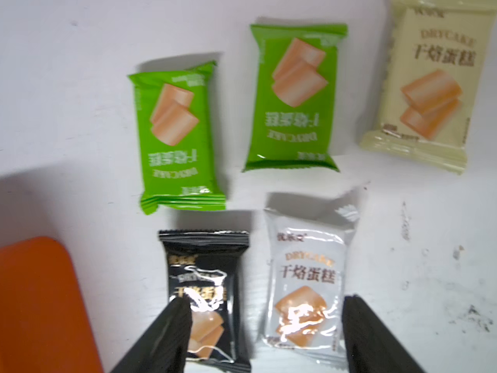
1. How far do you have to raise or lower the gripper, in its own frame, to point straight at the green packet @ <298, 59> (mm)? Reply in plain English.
The up/down offset of the green packet @ <298, 59> from the tool axis, in gripper coordinates, is 71 mm up.
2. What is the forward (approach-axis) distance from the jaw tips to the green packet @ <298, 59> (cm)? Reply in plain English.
For the fingertips to be even with the green packet @ <298, 59>, the arm must advance 8.5 cm.
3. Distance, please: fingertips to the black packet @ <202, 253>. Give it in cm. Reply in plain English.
The gap between the jaw tips and the black packet @ <202, 253> is about 6.8 cm.
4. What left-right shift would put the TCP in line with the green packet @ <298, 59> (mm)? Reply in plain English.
Laterally, the green packet @ <298, 59> lies away from the gripper tips by 18 mm to the right.
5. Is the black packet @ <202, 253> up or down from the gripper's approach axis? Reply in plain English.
In the gripper's frame, pointing straight at the black packet @ <202, 253> requires the gripper to move down.
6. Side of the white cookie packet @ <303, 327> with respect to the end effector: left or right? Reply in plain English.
To bring the tool in line with the white cookie packet @ <303, 327>, nudge it right.
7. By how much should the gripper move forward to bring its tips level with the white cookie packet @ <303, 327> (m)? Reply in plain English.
The along-axis distance from the fingertips to the white cookie packet @ <303, 327> works out to 0.031 m.
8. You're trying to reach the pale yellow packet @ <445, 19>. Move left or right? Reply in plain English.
Relative to the end effector, the pale yellow packet @ <445, 19> falls on the right.
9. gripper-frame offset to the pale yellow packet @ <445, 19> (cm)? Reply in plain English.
Using the gripper's own axes, the move from the fingertips to the pale yellow packet @ <445, 19> is 9.0 cm to the right, 8.9 cm up and 8.5 cm forward.
